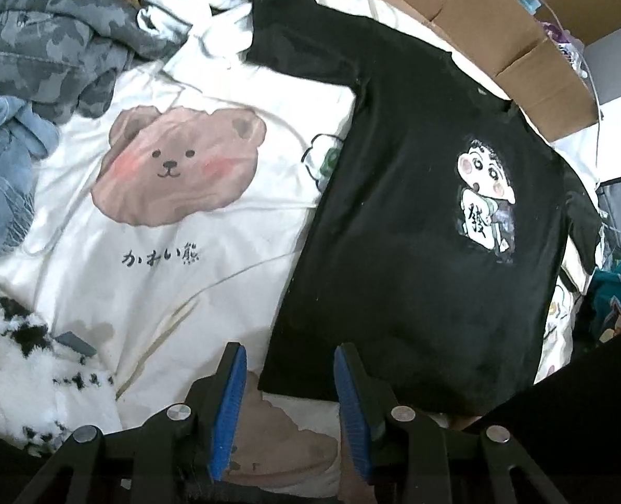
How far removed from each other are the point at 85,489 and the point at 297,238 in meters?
0.342

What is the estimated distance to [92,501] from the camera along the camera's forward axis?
0.039 metres

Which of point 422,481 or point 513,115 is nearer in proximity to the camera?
point 422,481

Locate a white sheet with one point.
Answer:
(211, 287)

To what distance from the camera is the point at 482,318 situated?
1.415 feet

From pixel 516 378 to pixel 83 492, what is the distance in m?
0.569

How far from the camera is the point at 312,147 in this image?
0.395 metres

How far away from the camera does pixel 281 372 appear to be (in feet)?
1.108

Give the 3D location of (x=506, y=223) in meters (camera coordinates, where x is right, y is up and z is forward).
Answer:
(0.349, 0.054, 0.489)

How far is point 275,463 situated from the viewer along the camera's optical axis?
317mm

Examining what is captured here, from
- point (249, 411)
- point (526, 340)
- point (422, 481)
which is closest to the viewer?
point (422, 481)

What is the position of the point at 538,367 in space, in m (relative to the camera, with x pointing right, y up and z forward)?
(0.423, -0.202, 0.447)

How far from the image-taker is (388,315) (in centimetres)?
38.3

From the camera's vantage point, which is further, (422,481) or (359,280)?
(359,280)

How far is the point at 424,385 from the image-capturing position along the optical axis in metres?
0.369

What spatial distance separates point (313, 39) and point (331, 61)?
0.143 ft

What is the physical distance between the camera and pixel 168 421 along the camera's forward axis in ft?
0.222

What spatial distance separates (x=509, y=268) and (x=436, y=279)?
0.178 metres

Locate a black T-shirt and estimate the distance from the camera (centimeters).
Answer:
(403, 235), 41.2 centimeters
